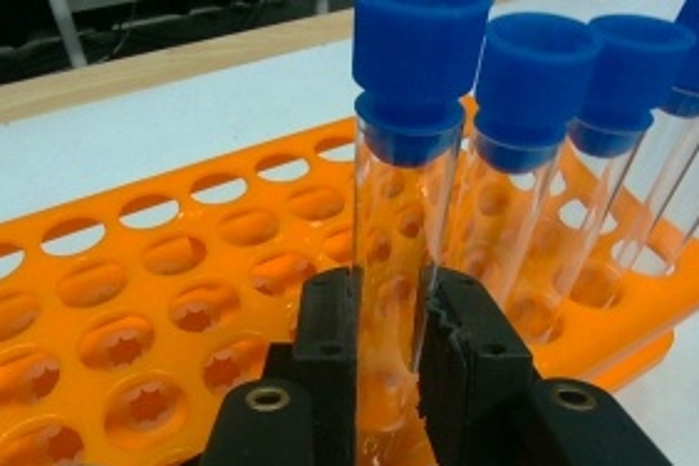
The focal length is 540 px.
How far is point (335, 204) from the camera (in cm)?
16.8
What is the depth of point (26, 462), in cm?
11.4
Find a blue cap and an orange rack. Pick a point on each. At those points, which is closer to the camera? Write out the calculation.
Blue cap: at (420, 38), depth: about 5.6 cm
Orange rack: at (35, 348), depth: about 12.8 cm
Comparison: 5.6 < 12.8
Closer: blue cap
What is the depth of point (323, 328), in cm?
8.4
